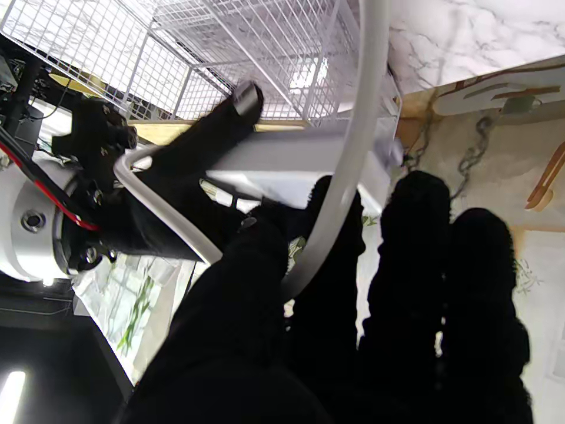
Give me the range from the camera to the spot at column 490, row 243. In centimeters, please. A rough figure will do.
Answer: around 9 cm
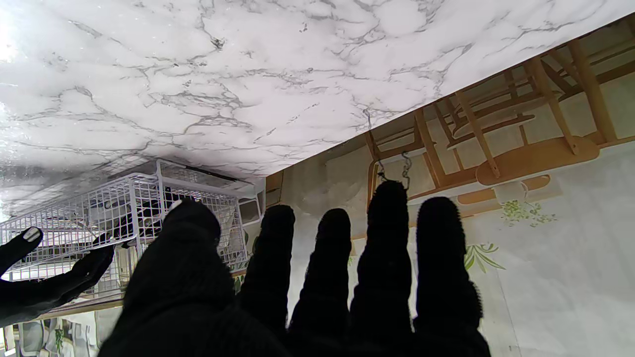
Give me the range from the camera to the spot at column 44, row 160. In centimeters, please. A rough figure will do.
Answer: around 31 cm
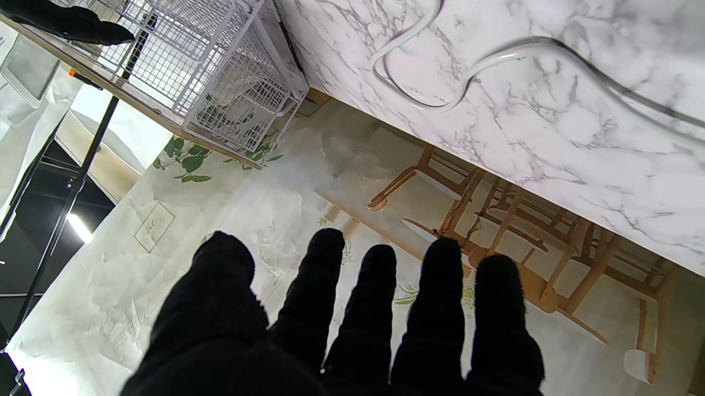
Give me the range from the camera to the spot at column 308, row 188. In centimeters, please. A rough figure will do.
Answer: around 77 cm
